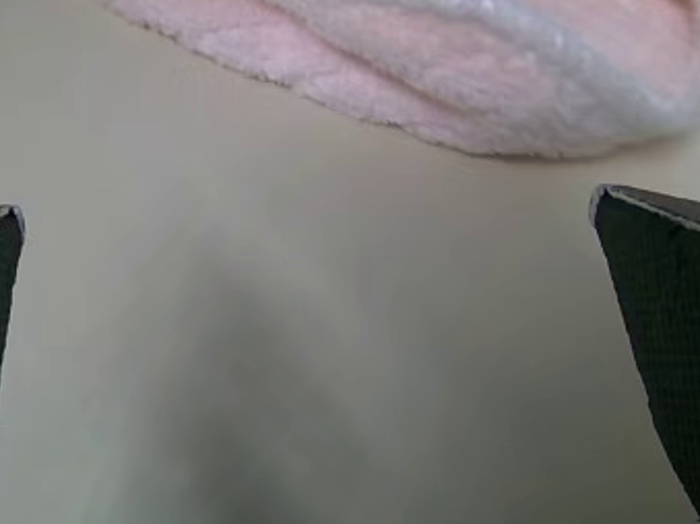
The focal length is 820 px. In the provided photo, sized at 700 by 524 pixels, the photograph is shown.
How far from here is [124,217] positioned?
6.41 inches

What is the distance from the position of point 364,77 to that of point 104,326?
3.34 inches

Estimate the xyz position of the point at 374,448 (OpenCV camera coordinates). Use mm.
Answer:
(4, 32, 145)

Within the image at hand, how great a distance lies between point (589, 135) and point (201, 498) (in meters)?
0.12

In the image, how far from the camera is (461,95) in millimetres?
189

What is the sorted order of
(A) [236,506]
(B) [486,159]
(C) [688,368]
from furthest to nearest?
1. (B) [486,159]
2. (A) [236,506]
3. (C) [688,368]

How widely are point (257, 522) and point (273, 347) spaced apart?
31 millimetres

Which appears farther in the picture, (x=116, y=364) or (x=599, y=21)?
(x=599, y=21)

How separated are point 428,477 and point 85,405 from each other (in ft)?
0.20

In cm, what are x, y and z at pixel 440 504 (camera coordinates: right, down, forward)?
(1.4, 3.9, 14.1)

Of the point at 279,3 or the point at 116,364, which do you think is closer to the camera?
the point at 116,364

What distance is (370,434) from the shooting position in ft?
0.48

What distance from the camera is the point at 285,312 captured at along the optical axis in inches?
6.16

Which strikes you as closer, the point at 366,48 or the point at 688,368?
the point at 688,368

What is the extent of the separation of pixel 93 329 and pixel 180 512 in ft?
0.12

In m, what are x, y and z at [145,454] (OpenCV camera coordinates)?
(-0.034, 0.033, 0.137)

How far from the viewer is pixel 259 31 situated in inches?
7.69

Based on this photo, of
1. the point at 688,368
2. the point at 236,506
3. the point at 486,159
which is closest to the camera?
the point at 688,368

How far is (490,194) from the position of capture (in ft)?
0.58

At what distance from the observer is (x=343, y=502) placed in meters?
0.14

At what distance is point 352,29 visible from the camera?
0.643ft

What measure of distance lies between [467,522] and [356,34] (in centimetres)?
11.3

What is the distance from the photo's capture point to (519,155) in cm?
18.5
